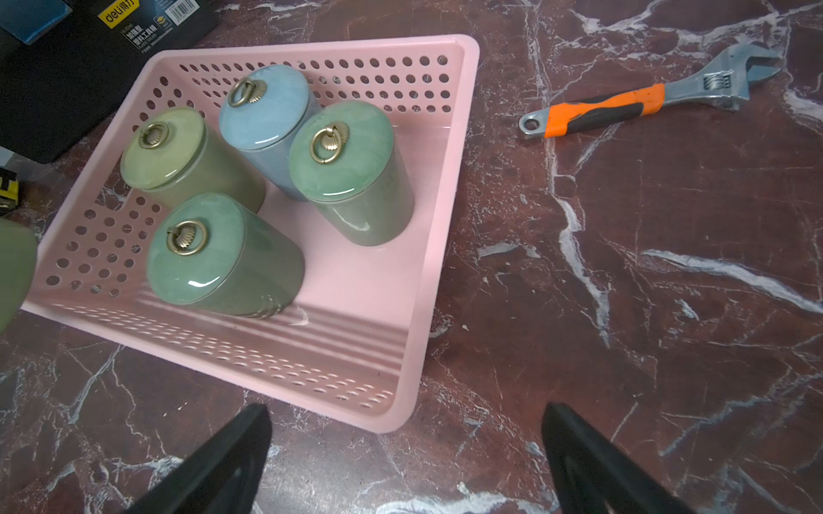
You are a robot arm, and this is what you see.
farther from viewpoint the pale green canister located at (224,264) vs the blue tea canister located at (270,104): the blue tea canister
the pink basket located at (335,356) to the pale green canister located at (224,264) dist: 10.9 centimeters
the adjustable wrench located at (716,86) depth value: 24.0 centimeters
